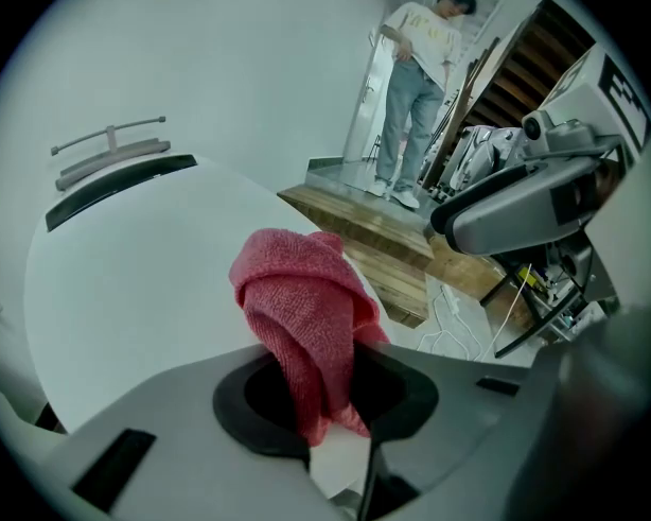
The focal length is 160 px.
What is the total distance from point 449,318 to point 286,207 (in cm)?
108.2

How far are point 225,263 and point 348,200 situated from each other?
3.760 ft

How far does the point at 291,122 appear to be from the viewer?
75.3cm

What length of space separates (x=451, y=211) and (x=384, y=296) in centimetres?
63.6

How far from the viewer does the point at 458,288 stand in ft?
3.36

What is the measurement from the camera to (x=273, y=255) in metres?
0.08

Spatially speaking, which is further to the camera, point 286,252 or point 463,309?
point 463,309

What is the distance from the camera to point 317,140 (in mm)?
1102

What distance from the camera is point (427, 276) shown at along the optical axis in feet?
3.47

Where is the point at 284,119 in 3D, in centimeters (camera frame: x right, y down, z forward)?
(-22.2, -78.0, 69.7)

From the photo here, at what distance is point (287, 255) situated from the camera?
0.264 feet

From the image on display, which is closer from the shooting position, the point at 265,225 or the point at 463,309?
the point at 265,225

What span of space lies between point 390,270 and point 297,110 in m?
1.08

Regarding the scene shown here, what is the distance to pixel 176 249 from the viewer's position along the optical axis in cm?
13.4

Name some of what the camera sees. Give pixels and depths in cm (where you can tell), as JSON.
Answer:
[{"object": "person", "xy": [414, 83]}, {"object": "cloth", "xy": [308, 315], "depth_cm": 7.2}, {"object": "lid", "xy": [143, 274]}]

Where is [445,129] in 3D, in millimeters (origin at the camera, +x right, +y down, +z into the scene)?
(2044, -2199, 1871)

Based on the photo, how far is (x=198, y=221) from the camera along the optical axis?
171 millimetres

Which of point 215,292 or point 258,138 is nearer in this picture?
point 215,292
